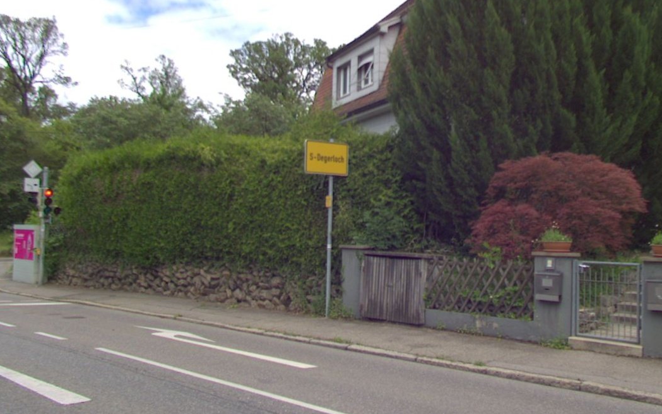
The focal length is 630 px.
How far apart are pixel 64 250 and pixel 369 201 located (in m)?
12.7

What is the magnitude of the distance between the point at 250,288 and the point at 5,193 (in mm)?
35402

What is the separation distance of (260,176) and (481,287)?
538cm

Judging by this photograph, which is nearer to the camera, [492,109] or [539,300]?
[539,300]

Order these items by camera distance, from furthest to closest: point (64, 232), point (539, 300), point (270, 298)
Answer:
point (64, 232) > point (270, 298) > point (539, 300)

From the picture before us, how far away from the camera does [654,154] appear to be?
1247 cm

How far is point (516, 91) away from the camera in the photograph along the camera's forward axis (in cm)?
1137

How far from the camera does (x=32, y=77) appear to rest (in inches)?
2640

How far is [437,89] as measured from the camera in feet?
36.4

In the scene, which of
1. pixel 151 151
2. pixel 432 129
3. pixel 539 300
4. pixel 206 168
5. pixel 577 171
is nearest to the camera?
pixel 539 300

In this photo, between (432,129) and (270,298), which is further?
(270,298)

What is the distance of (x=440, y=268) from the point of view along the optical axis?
10755mm

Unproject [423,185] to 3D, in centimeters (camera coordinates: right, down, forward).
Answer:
(171, -39, 1157)

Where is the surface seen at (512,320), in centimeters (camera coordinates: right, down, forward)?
(272, 165, 928)

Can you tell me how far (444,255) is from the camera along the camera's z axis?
10.8 metres

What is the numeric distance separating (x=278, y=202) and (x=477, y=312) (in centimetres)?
483

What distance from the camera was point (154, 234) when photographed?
16.2 metres

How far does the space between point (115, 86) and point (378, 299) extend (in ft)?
230

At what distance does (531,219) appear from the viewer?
39.8 feet

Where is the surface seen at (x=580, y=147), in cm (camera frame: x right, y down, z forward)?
(462, -106, 1152)

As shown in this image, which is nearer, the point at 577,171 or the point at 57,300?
the point at 577,171

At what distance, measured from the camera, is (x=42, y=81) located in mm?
67690

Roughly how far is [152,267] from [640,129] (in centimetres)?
1199
